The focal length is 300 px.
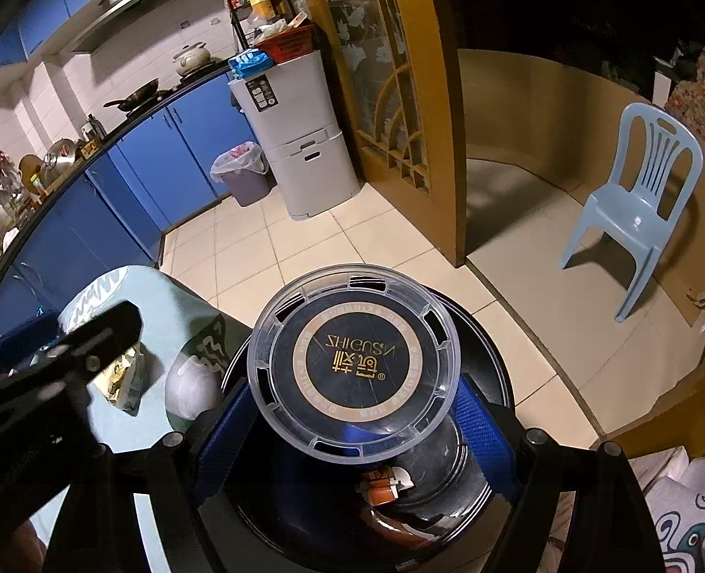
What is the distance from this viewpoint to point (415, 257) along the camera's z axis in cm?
100.8

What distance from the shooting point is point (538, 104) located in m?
0.924

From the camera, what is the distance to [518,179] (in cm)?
111.7

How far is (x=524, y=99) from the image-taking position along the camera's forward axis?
3.178ft

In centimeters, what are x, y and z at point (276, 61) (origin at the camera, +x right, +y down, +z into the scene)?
(-26.7, -79.8, 79.3)

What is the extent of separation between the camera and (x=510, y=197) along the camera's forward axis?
105.1cm

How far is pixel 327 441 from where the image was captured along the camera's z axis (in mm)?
104

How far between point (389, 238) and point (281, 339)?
39.72 inches

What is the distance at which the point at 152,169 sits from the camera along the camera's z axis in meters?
1.346

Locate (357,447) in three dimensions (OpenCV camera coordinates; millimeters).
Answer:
(2, 63, 103)

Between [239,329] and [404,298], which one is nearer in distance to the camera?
[404,298]

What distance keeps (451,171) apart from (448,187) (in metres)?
0.061

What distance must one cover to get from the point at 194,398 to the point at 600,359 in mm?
902

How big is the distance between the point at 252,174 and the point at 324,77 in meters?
0.703

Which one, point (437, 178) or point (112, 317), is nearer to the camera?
point (112, 317)

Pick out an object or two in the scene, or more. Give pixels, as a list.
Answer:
- round clear tub (355,358)

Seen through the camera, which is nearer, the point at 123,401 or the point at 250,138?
the point at 123,401

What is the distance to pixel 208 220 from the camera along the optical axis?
159.3 centimetres
